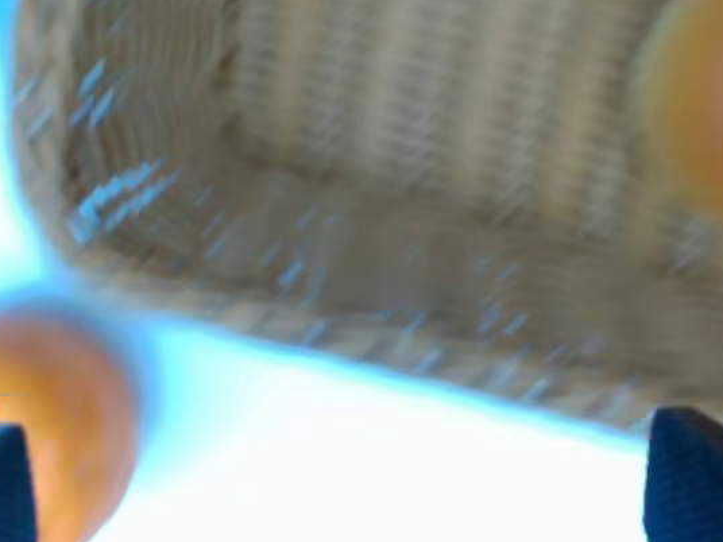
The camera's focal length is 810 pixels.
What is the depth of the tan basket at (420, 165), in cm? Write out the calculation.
Real size ≈ 16.4 cm
Edges: (19, 177), (658, 177)
Size in pixels = 658 − 19 = 639 px
Distance from the camera = focal length × real size / size in pixels = 810 × 16.4 / 639 = 20.8 cm
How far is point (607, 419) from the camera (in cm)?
17.7
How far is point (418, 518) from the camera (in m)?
0.253
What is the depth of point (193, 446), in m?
0.251
